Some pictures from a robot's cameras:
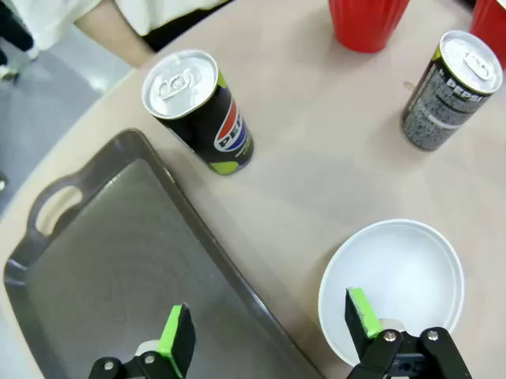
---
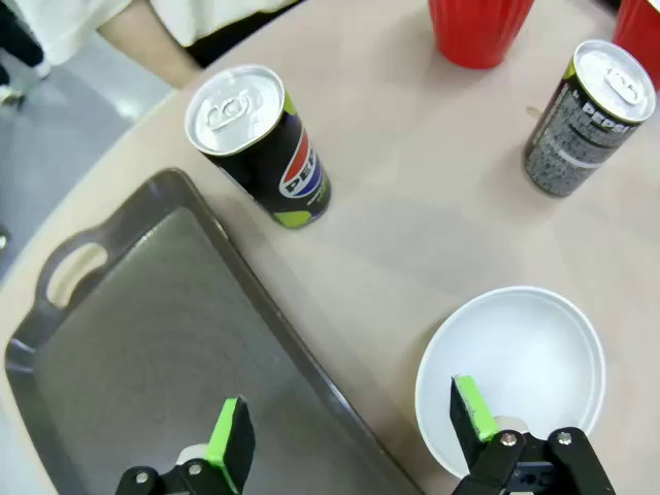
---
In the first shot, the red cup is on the right.
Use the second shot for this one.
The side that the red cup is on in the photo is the right.
